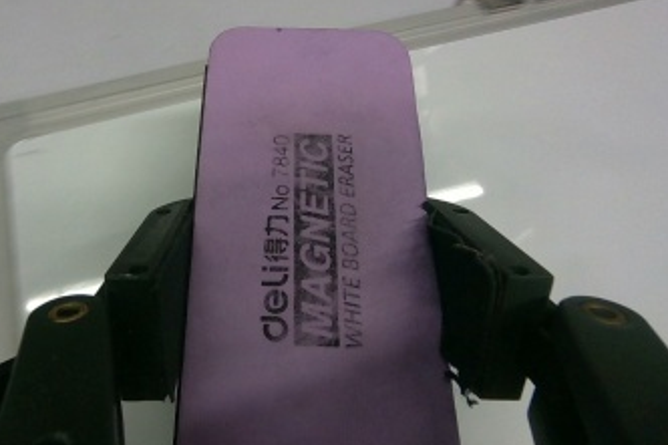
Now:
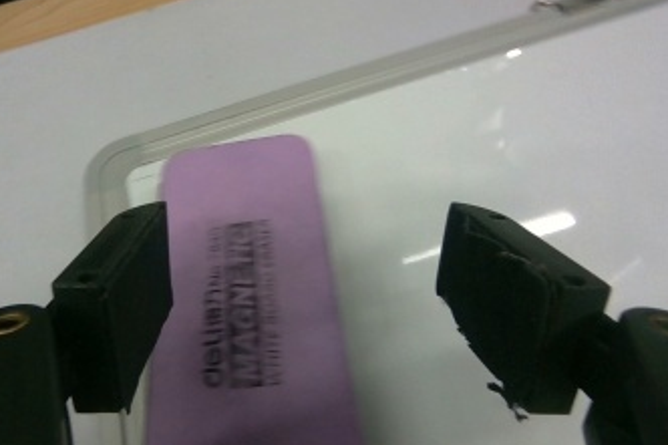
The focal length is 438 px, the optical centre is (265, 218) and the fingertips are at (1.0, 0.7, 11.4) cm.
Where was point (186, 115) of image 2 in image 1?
[84, 81]
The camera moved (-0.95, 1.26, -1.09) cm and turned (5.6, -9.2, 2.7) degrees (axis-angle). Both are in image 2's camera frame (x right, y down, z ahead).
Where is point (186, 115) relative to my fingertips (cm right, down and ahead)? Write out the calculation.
In image 1: (84, 81)
Lens distortion: small
With the camera's turn undone = (84, 81) rotated by (-5.6, 9.2, -2.7) degrees = (160, 139)
Parallax in x = 160 − 186 = -26 px
Pixels from centre = 160 − 265 = -105 px
Depth = (focal length × move right − pixels from centre × move ahead) ÷ parallax = (438 × (-0.95) − (-105) × (-1.09)) ÷ (-26) = (-416.1 − 114.45) ÷ (-26) = -530.55 ÷ (-26) = 20.4 cm
Right of the camera = (x − centre x) × depth ÷ focal length = (186 − 265) × 20.4 ÷ 438 = -3.7 cm
Down from the camera = (y − centre y) × depth ÷ focal length = (115 − 218) × 20.4 ÷ 438 = -4.8 cm
Offset = (right, down, depth) − fingertips = (-3.7, -4.8, 20.4) − (1.0, 0.7, 11.4) = (-4.7, -5.5, 9.0) cm
Between the fingers? no
